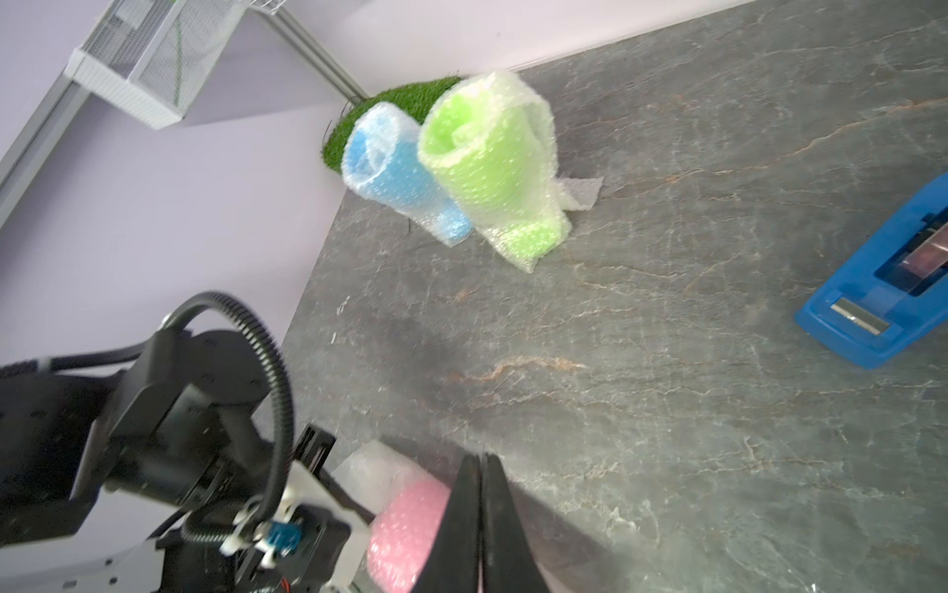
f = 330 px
the bubble wrap located at column 489, row 141 actual length (cm) = 17.9
distance from camera to the bubble wrap located at column 489, row 141 (cm) = 25.7
